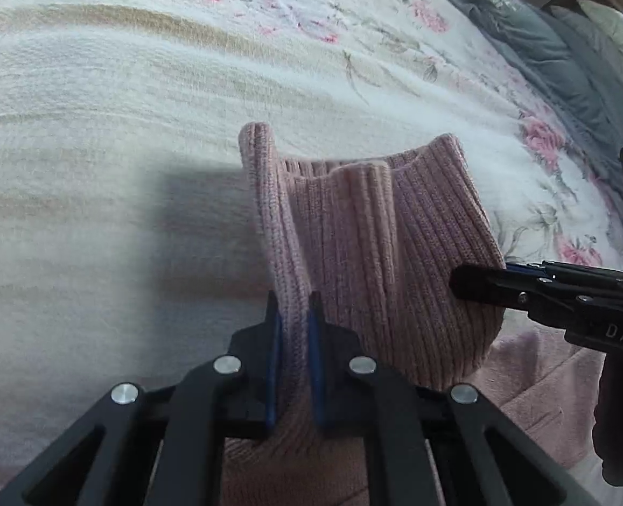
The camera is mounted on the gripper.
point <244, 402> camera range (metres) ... 0.07
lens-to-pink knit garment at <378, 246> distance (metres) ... 0.13
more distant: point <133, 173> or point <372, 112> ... point <372, 112>
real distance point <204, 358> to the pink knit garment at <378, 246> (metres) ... 0.09
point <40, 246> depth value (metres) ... 0.11
